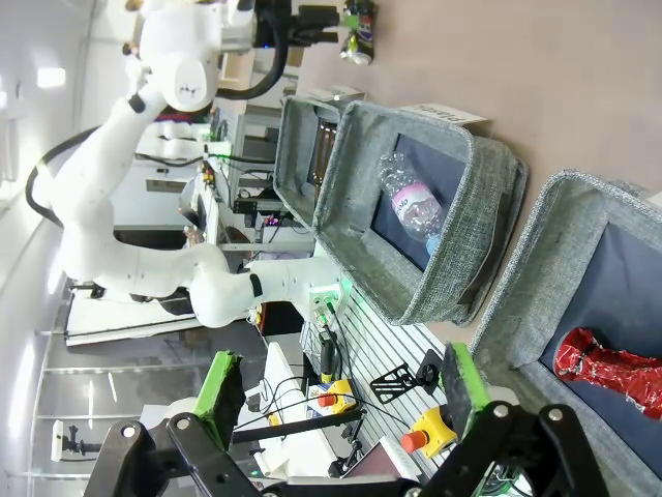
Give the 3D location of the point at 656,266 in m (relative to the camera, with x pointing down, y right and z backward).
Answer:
(0.009, 0.273, -0.232)

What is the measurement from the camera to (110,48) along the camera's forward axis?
3.614 metres

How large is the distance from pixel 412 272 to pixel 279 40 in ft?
1.302

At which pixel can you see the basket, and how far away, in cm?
(538, 264), 32.3 cm

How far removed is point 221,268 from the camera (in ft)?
2.897

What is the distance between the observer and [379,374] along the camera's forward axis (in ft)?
2.831

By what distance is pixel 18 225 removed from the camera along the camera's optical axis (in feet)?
7.954

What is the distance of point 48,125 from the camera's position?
9.575 feet

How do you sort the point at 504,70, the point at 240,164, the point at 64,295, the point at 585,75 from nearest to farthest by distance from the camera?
the point at 585,75 → the point at 504,70 → the point at 240,164 → the point at 64,295

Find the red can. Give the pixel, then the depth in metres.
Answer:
(610, 367), 0.240 metres

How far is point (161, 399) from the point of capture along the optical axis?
2.934m

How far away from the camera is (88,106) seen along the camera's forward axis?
152.89 inches

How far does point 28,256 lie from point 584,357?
3836 mm

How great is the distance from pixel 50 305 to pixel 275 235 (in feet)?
8.834

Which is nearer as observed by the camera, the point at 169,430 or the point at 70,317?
the point at 169,430

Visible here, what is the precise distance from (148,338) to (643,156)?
3889 millimetres

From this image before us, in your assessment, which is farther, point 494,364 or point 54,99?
point 54,99

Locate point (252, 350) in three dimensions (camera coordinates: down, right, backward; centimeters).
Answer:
(95.9, -79.5, -367.2)

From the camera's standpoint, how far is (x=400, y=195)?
511 millimetres
